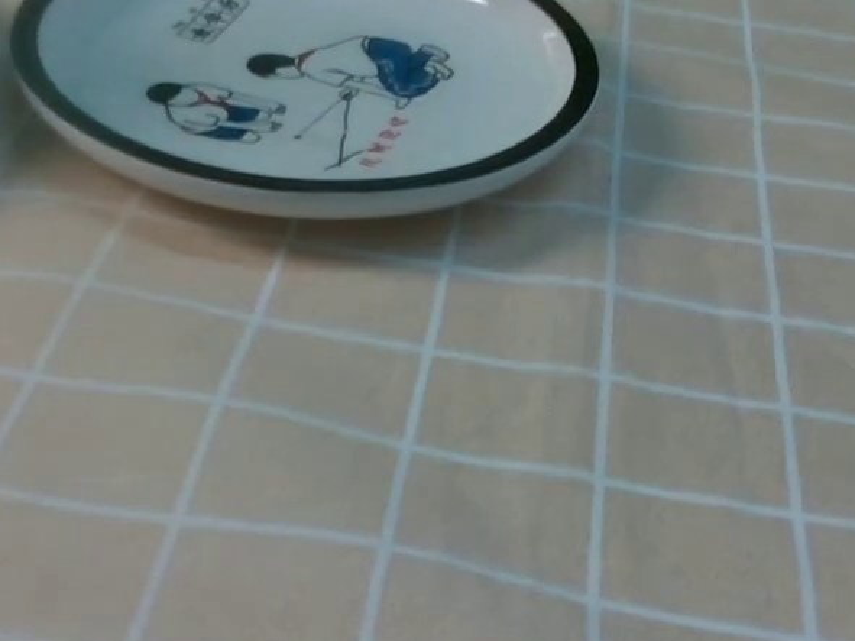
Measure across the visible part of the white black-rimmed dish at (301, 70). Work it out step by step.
Real size: about 18.8 cm
Edges: (12, 46), (594, 95)
Size in pixels = sqrt((594 - 12)^2 + (95 - 46)^2) = 584 px
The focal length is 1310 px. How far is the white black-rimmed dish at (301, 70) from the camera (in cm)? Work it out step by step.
Depth = focal length * real size / size in pixels = 1310 * 18.8 / 584 = 42.2 cm
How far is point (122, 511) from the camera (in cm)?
30.5
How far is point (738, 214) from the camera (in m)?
0.426
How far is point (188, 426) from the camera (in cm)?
32.9
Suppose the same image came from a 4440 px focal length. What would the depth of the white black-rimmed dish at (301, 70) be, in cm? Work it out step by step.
Depth = focal length * real size / size in pixels = 4440 * 18.8 / 584 = 142.9 cm
